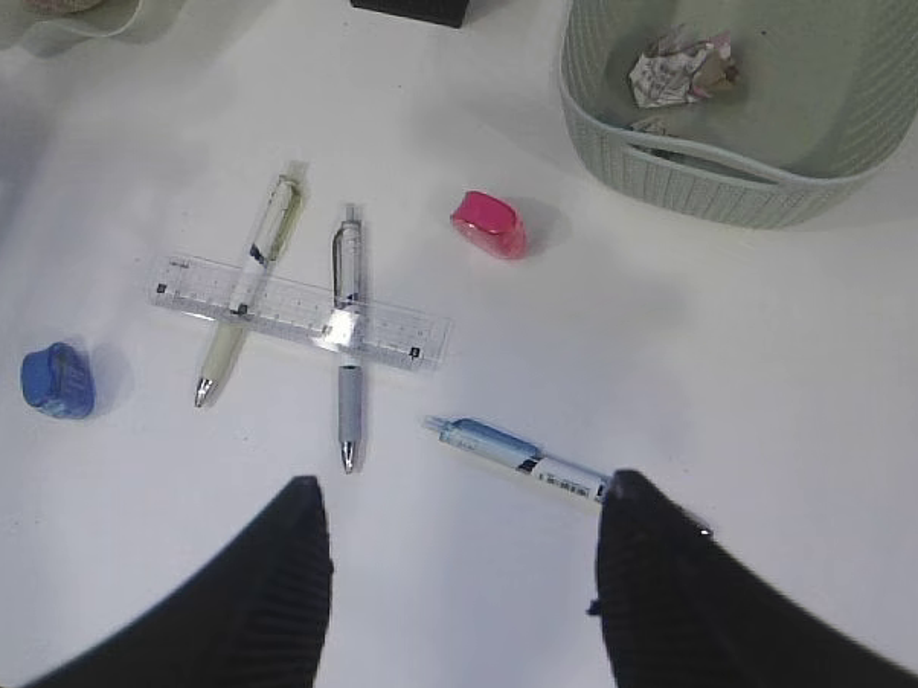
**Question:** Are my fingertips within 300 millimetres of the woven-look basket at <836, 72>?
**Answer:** No

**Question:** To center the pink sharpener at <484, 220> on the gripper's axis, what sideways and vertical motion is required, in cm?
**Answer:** Right by 1.8 centimetres; down by 2.9 centimetres

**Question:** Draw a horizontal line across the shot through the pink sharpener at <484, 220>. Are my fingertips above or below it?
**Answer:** Below

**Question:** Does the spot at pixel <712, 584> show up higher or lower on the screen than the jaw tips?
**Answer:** Lower

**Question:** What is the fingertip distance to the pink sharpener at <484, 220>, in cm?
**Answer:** 27.0 centimetres

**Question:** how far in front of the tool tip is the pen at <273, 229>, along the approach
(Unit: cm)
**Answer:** 31.4 centimetres

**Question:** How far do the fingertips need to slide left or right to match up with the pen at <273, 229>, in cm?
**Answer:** Left by 9.8 centimetres

